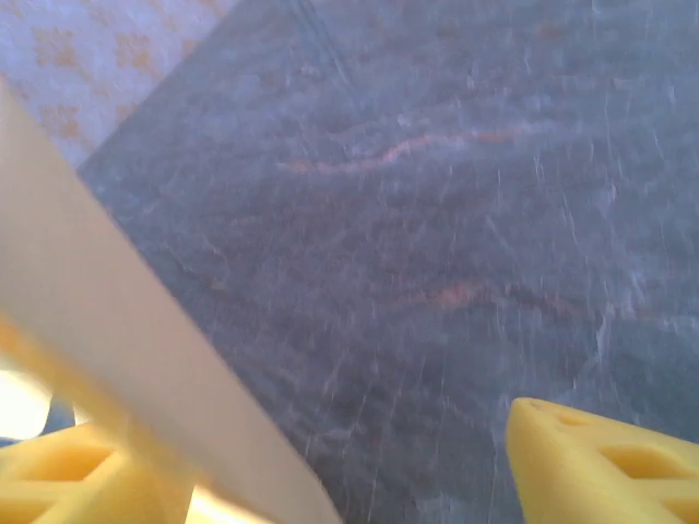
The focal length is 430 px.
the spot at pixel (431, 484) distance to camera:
6 inches
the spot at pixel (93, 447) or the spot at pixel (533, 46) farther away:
the spot at pixel (533, 46)
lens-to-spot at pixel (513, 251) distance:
8 inches
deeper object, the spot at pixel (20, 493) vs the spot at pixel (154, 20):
the spot at pixel (154, 20)
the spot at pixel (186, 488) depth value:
3 inches
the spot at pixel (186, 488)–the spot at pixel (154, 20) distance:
28 inches
